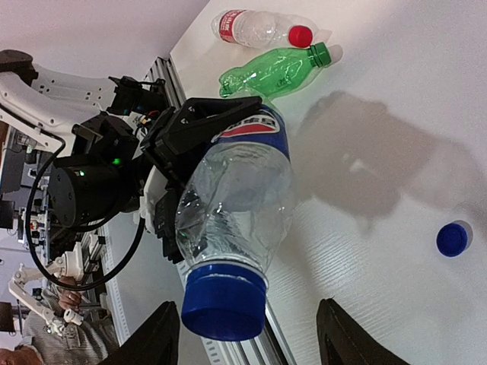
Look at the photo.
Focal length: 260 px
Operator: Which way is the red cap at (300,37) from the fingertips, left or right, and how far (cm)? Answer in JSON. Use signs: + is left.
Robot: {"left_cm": -7}
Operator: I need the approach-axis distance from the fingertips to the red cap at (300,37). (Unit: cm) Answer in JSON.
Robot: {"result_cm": 29}
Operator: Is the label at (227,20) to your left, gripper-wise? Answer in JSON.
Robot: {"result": true}
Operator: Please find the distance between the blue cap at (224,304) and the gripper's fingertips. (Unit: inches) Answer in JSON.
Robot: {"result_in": 1}
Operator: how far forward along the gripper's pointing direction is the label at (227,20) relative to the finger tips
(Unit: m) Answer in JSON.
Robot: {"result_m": 0.40}
